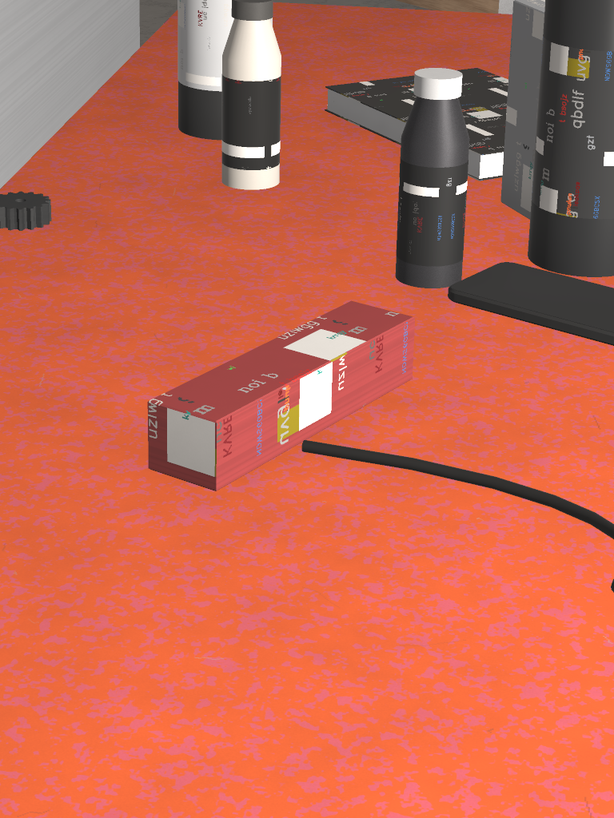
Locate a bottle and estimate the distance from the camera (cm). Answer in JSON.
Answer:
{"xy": [251, 99], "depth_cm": 141.7}

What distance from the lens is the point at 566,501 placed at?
959 mm

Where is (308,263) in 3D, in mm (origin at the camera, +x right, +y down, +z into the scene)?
(1, -97, 1296)

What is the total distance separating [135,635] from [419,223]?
0.475 m

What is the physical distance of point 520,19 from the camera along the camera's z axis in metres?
1.365

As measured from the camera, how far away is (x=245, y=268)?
128.3 cm

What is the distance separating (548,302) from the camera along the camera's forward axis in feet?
3.979

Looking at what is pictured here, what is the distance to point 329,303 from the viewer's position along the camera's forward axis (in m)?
1.227

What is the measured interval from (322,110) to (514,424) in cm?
66.2

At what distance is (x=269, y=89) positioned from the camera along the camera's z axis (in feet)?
4.657

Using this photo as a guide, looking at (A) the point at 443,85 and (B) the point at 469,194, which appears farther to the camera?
(B) the point at 469,194

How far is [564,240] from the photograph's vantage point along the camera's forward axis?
1278 millimetres

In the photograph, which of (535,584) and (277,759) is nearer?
(277,759)

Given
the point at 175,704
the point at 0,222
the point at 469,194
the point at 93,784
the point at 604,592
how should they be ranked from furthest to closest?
the point at 469,194
the point at 0,222
the point at 604,592
the point at 175,704
the point at 93,784

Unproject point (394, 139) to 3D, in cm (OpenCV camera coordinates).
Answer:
(7.1, -21.8, 157.4)

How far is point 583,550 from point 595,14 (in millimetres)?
430

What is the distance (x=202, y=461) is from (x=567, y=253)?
40.1cm

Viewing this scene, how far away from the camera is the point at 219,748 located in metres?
0.764
